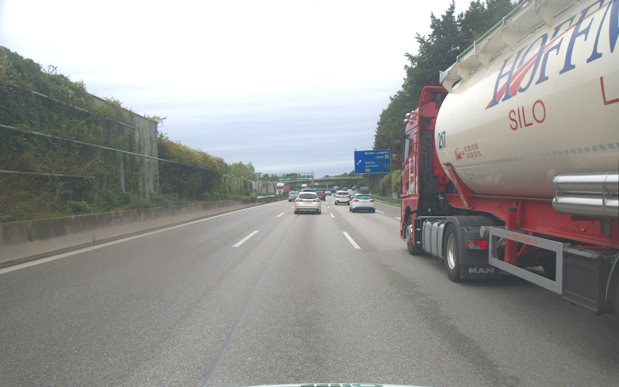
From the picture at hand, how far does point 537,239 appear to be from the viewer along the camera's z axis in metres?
5.84

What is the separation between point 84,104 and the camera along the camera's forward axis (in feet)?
54.2

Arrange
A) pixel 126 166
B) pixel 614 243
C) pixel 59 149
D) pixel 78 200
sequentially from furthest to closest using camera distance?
1. pixel 126 166
2. pixel 78 200
3. pixel 59 149
4. pixel 614 243

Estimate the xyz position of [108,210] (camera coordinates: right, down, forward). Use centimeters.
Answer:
(-673, 62, 1703)

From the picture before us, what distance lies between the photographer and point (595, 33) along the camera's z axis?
15.5 feet

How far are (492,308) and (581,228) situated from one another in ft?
5.61

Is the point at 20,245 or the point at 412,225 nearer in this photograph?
the point at 20,245

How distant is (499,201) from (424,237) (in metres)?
3.10

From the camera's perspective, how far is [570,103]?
16.9 feet

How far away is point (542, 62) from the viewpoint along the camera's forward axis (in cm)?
583

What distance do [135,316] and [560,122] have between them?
5.27m

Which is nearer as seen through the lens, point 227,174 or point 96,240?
point 96,240

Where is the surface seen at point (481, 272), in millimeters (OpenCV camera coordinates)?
(2435, 1139, 7607)

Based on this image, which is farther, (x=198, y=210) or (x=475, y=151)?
(x=198, y=210)

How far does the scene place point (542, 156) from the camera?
19.9ft

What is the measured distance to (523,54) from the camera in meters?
6.50

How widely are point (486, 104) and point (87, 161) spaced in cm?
1393

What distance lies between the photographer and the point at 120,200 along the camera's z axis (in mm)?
18967

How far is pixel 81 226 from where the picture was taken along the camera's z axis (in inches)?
569

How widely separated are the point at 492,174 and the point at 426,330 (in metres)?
3.12

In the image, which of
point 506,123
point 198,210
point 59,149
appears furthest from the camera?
point 198,210

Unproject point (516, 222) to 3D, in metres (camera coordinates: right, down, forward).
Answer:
(3.19, 0.49, 8.23)

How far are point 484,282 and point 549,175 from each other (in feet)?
6.64
